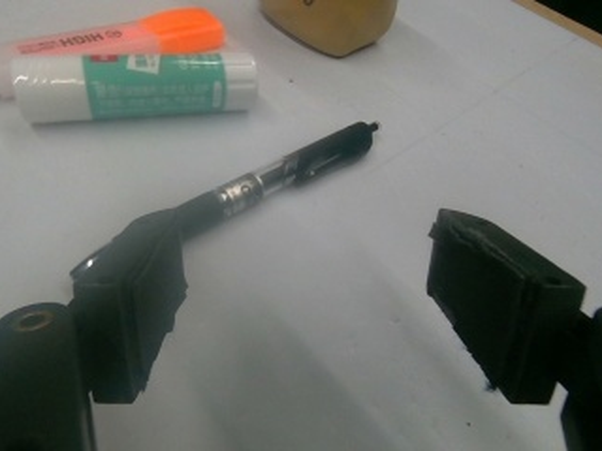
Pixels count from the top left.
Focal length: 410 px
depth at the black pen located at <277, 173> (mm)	165
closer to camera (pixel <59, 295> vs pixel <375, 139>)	pixel <59, 295>
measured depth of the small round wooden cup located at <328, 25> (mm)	228
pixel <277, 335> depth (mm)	132
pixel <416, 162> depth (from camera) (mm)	201
